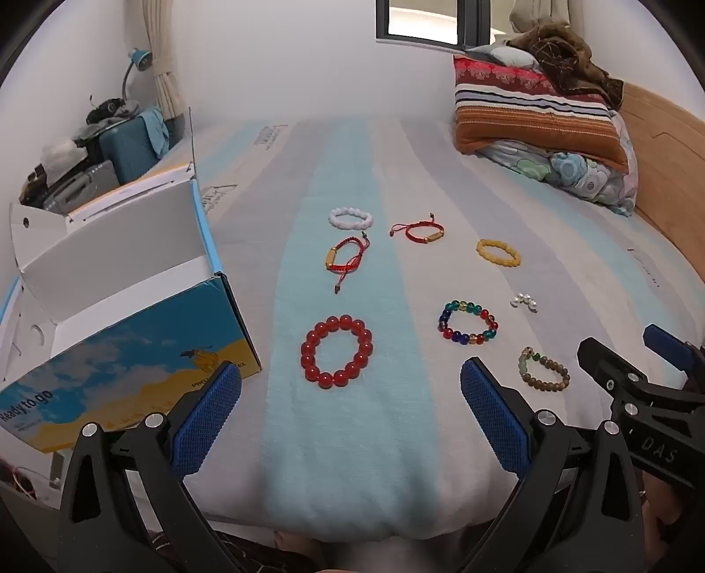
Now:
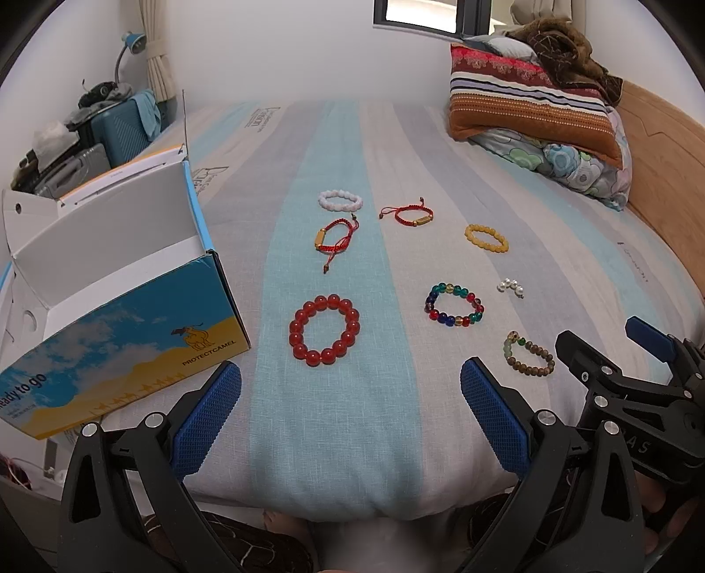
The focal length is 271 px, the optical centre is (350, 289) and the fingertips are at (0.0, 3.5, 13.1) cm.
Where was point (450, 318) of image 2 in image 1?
[464, 336]
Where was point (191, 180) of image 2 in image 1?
[199, 198]
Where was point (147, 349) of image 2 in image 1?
[156, 370]
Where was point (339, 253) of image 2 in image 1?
[350, 273]
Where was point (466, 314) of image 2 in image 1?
[480, 331]
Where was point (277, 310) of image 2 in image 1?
[289, 332]
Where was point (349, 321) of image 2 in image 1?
[361, 342]
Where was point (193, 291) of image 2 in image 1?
[202, 313]
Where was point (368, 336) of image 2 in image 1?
[382, 357]
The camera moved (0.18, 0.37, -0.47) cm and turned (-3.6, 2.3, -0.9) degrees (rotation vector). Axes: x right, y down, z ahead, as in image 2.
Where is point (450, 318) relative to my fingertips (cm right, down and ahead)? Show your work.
Same point in image 1: (464, 336)
Lens distortion: small
Without the rotation = (464, 336) rotated by (3.6, -2.3, 0.9) degrees = (450, 320)
Disparity in y = 320 - 318 = 2 px, too small to triangulate
Depth ~ 26.7 cm
Right of the camera ~ 10.4 cm
Down from the camera ~ 3.0 cm
From the fingertips = (right, down, depth) - fingertips = (10.4, 3.0, 26.7) - (0.0, 3.5, 13.1) = (10.4, -0.5, 13.6) cm
Between the fingers? no
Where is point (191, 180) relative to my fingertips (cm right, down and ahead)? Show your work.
Same point in image 1: (199, 198)
Lens distortion: too large to triangulate
Depth ~ 23.1 cm
Right of the camera ~ -16.7 cm
Down from the camera ~ -11.5 cm
From the fingertips = (right, down, depth) - fingertips = (-16.7, -11.5, 23.1) - (0.0, 3.5, 13.1) = (-16.7, -15.0, 10.0) cm
Between the fingers? no
